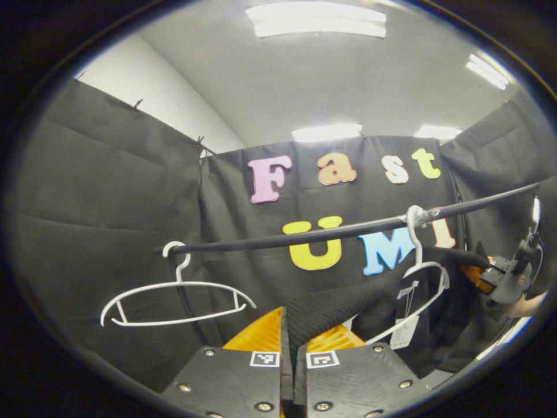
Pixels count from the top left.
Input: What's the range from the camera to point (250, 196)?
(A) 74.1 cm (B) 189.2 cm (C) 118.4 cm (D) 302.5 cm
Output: C
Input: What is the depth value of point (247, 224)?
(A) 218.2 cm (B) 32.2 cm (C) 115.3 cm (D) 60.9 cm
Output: C
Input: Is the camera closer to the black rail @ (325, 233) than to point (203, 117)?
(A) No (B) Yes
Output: B
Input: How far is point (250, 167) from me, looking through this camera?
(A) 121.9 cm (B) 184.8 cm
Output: A
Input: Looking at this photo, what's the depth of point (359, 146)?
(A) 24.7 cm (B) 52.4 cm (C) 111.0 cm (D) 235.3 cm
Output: C
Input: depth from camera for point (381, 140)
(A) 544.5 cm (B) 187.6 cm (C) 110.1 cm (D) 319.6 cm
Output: C
